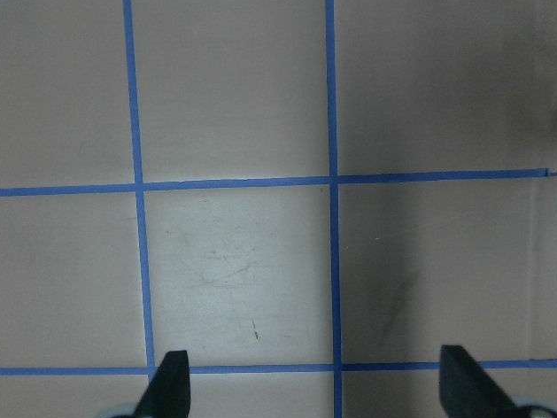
- 3D distance between pixel (28, 111) and pixel (93, 121) (centimetres): 8.2
- pixel (354, 82) depth value (centimetres): 48.8
- pixel (339, 101) depth (centimetres): 49.1
- pixel (28, 111) or pixel (461, 390) in front: pixel (461, 390)
- camera range to pixel (69, 240) (centimetres): 52.1
- distance pixel (354, 82) to pixel (461, 390) (centimetres): 41.7
